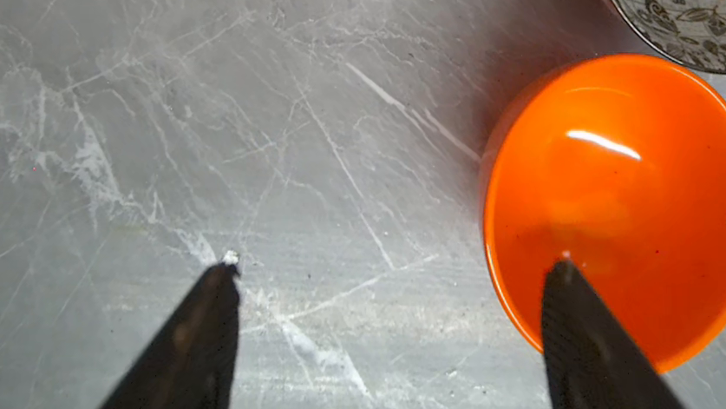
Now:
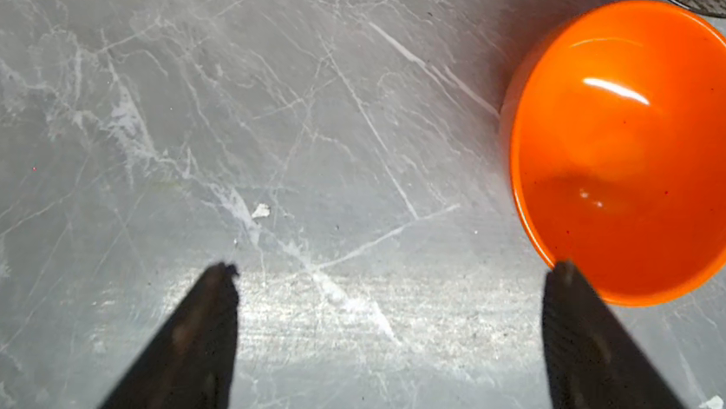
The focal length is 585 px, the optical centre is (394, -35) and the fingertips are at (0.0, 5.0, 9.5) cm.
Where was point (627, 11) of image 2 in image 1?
[617, 65]
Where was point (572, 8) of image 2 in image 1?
[562, 50]
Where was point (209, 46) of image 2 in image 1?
[178, 86]
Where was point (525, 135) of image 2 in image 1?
[504, 189]
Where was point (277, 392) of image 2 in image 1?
out of view
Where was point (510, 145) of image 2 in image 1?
[487, 200]
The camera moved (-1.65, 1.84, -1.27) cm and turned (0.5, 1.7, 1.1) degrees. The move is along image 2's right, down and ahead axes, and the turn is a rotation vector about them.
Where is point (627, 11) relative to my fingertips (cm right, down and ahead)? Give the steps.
Same point in image 1: (617, 65)
Lens distortion: small
Corrected for the turn = (617, 65) rotated by (-0.5, -1.7, -1.1) degrees = (600, 65)
Disparity in y = 65 − 11 = 54 px
Pixels from centre = 65 − (-35) = 100 px
Depth = (focal length × move down − pixels from centre × move ahead) / disparity = (585 × 1.84 − 100 × (-1.27)) / 54 = (1076.4 − (-127)) / 54 = 1203.4 / 54 = 22.3 cm
Right of the camera = (x − centre x) × depth / focal length = (627 − 394) × 22.3 / 585 = 8.9 cm
Down from the camera = (y − centre y) × depth / focal length = (11 − (-35)) × 22.3 / 585 = 1.8 cm
Offset = (right, down, depth) − fingertips = (8.9, 1.8, 22.3) − (0.0, 5.0, 9.5) = (8.9, -3.2, 12.8) cm
Between the fingers? no
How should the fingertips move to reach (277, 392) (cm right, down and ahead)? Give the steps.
Same point in image 1: out of view, so can't triangulate
Estimated depth ≈ 25.5 cm
Right of the camera ≈ -5.1 cm
Down from the camera ≈ 17.4 cm
Offset = (right, down, depth) − fingertips = (-5.1, 17.4, 25.5) − (0.0, 5.0, 9.5) = (-5.1, 12.4, 16.0) cm
Between the fingers? no
